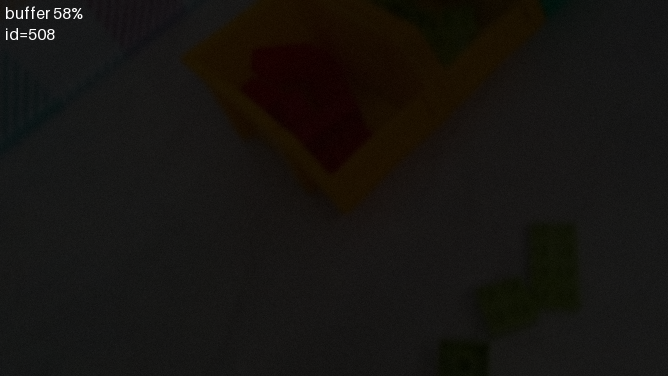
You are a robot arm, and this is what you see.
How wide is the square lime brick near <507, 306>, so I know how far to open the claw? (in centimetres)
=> 3.4 cm
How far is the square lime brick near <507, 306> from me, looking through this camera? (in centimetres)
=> 30.8 cm
